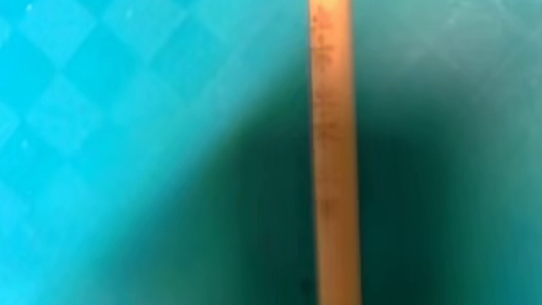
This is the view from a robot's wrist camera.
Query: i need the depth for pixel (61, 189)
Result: about 10.9 centimetres
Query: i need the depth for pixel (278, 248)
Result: about 9.8 centimetres
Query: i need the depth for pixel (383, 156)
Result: about 9.3 centimetres
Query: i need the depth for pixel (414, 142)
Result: about 9.2 centimetres
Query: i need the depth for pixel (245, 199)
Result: about 10.0 centimetres
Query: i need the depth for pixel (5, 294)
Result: about 11.3 centimetres
